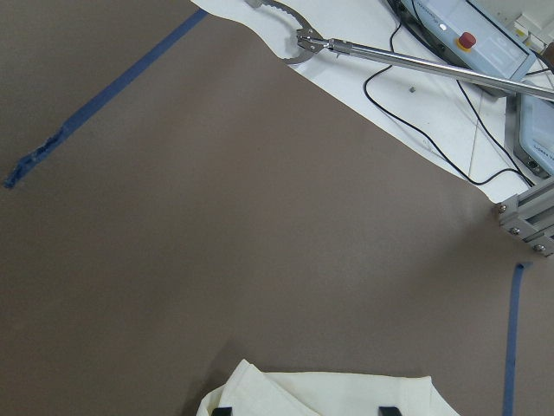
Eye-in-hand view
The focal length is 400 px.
Of the spot at pixel column 170, row 148 and the spot at pixel column 336, row 103, the one farther from the camera is the spot at pixel column 336, row 103.
Of the spot at pixel column 305, row 326 and the spot at pixel column 111, row 346, the one farther from the camera is the spot at pixel column 305, row 326.
Of the spot at pixel column 102, row 334 and the spot at pixel column 364, row 289, the one farther from the camera is the spot at pixel column 364, row 289.
